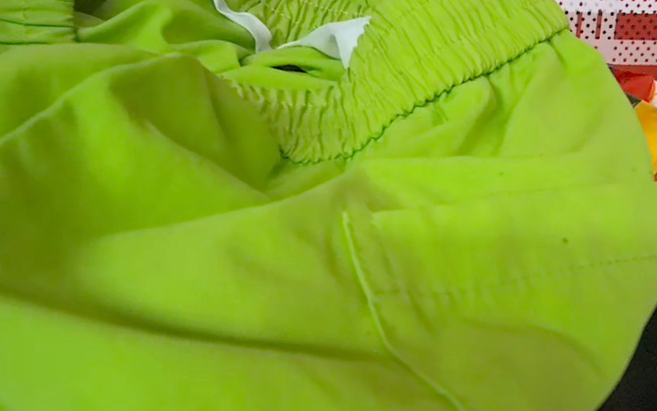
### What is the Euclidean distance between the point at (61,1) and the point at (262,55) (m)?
Roughly 0.070m in a straight line.

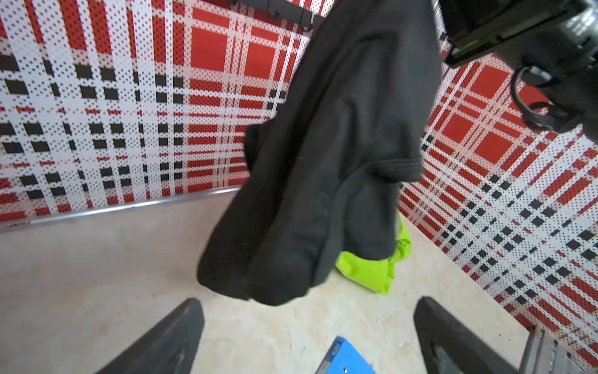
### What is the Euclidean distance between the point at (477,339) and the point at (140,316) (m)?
Roughly 0.473m in a straight line.

